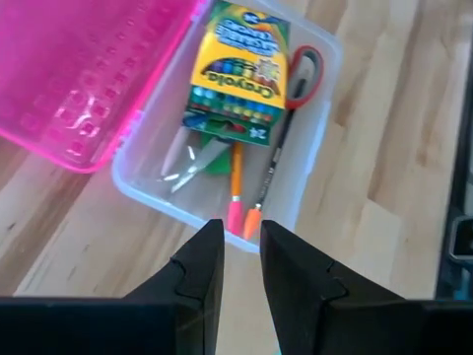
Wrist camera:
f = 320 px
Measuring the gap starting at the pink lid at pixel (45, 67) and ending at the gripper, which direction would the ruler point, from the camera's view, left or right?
Right.
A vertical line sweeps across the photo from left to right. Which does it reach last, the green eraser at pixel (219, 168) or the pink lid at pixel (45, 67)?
The green eraser.
